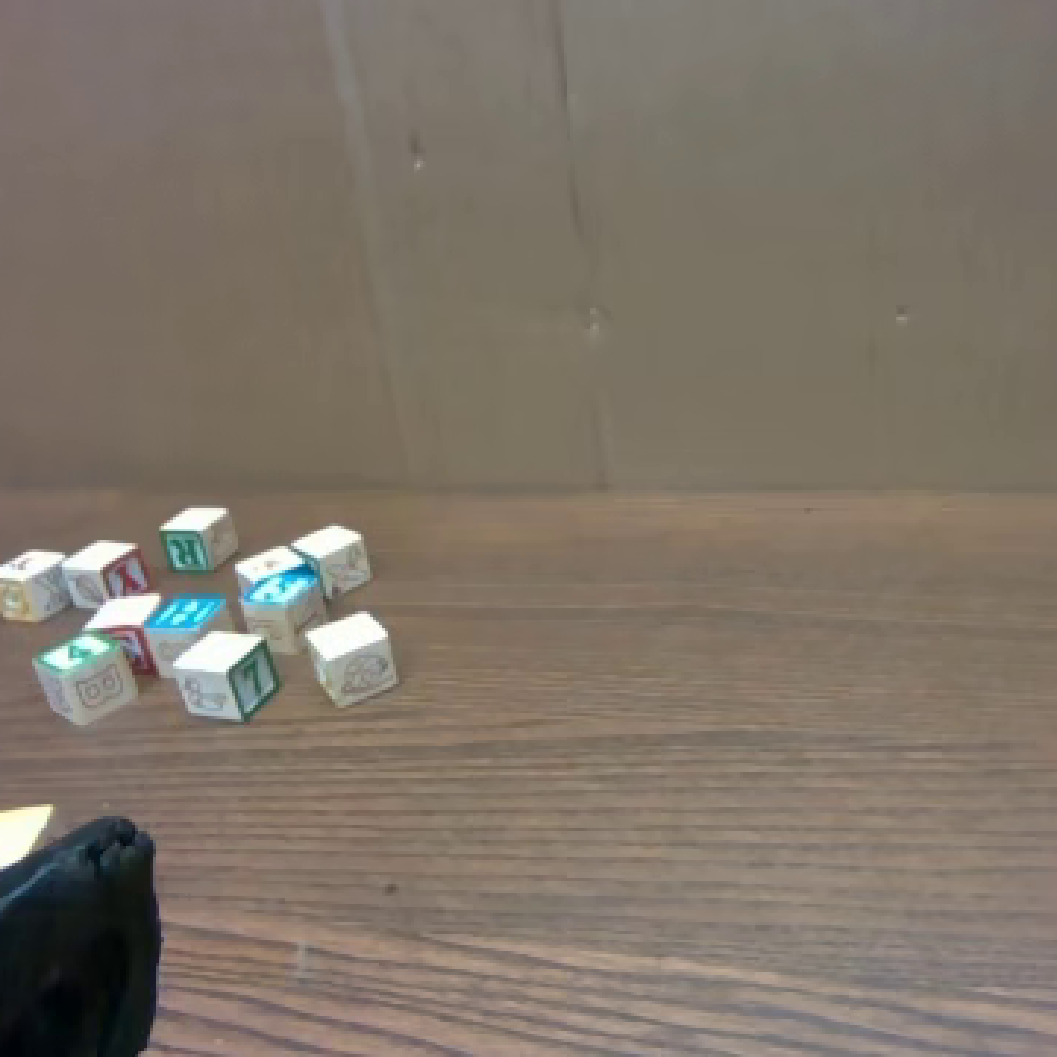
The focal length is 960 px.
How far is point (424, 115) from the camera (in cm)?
57.8
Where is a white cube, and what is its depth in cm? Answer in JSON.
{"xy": [350, 647], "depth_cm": 43.7}
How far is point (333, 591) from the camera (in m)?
0.542
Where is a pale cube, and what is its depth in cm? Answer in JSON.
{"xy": [227, 679], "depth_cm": 43.2}
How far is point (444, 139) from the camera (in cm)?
58.2
